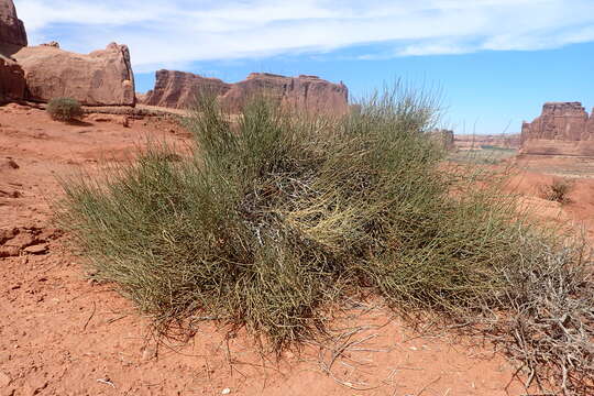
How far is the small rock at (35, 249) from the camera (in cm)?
357.8
